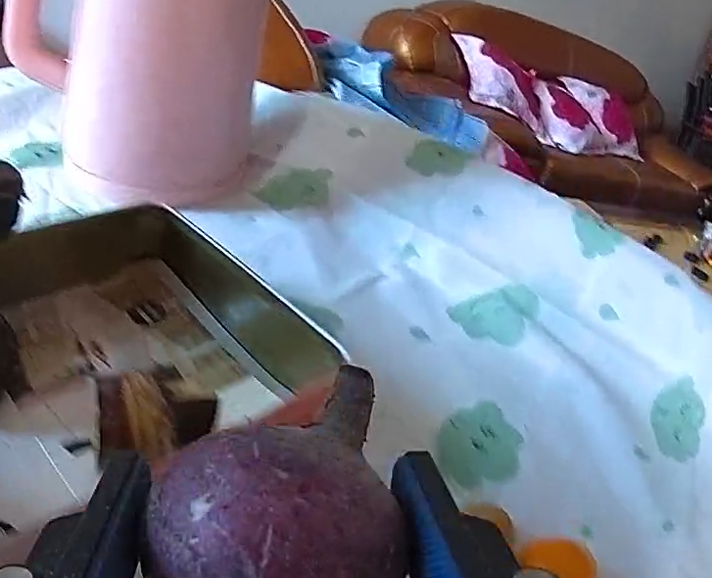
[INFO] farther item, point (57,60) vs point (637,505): point (57,60)
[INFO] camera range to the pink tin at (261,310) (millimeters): 270
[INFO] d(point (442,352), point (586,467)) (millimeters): 106
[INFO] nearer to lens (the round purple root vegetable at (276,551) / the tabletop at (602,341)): round purple root vegetable
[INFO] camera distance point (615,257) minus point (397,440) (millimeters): 129
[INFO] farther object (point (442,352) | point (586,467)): point (442,352)
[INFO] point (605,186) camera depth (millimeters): 2457
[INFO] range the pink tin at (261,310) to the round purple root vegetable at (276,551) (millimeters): 190
